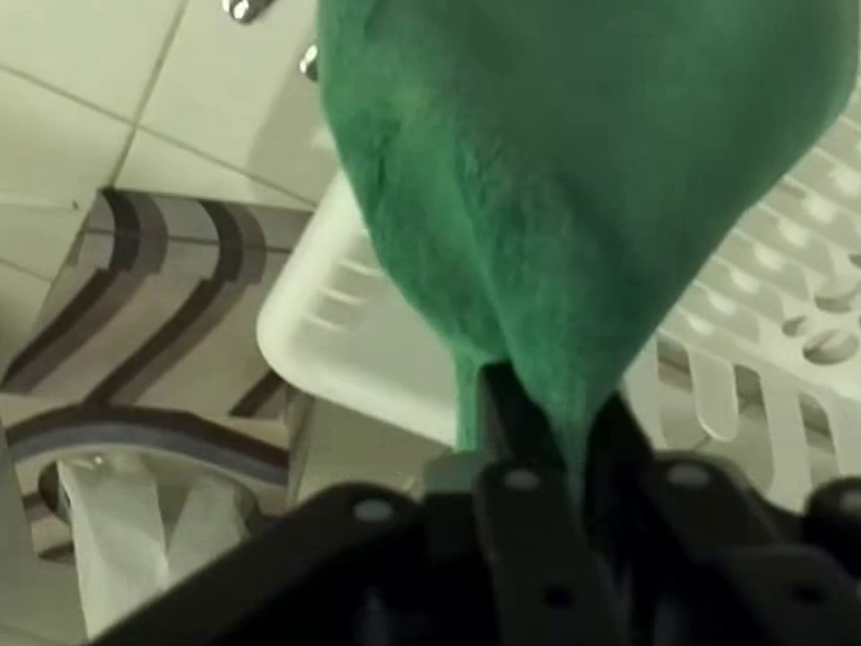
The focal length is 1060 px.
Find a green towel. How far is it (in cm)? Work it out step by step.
Pixel: (589, 5)
Opposite edges: (329, 124), (828, 124)
Size in the image = 828 - 329 = 499 px
Physical size ≈ 7.7 cm
Depth = focal length × physical size / size in the image = 1060 × 7.7 / 499 = 16.4 cm
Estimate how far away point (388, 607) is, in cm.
11.9
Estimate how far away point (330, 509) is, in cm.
12.0
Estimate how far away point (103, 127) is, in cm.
45.6
